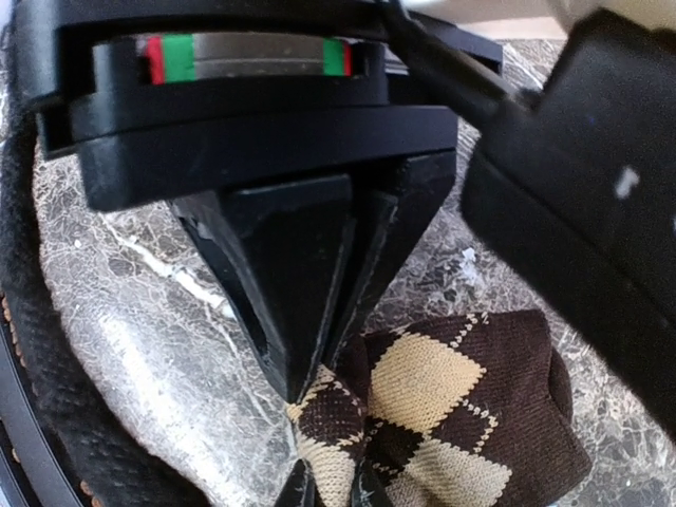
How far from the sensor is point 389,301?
0.117 meters

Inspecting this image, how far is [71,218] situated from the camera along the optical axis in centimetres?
11.9

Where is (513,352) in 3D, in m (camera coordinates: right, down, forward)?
(0.062, 0.033, 0.107)

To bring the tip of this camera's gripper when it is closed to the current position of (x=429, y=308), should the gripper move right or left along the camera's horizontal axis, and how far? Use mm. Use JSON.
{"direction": "right", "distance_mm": 33}

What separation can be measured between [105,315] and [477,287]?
0.436 feet

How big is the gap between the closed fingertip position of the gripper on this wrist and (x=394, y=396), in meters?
0.032

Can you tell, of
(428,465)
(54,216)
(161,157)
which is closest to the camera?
(161,157)

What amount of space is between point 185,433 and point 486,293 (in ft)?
0.374

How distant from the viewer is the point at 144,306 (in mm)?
114

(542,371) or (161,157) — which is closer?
(161,157)

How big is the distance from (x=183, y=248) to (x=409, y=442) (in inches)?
3.83

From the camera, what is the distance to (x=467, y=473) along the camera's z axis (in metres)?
0.098

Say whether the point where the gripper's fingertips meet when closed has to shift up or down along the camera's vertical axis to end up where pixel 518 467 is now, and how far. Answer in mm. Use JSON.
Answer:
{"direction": "down", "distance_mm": 45}

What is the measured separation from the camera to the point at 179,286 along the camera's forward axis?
0.379 feet

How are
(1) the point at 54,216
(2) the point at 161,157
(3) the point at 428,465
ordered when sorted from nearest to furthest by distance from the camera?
(2) the point at 161,157 < (3) the point at 428,465 < (1) the point at 54,216

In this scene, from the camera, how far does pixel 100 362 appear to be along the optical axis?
109 millimetres

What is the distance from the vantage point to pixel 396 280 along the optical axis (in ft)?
0.388

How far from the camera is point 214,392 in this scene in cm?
10.9

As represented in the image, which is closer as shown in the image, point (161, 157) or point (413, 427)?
point (161, 157)

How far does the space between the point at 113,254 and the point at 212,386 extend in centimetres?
6.0

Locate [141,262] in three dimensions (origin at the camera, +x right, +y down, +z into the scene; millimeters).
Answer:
(-66, 3, 117)

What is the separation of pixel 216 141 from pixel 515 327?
0.362 feet

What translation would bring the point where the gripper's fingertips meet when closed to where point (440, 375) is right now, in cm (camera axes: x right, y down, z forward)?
(3.4, 0.8, 2.4)

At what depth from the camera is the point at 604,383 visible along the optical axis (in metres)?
0.111

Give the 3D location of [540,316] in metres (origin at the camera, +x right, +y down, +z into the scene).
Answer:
(0.074, 0.021, 0.110)

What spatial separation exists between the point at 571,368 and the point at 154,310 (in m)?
0.153
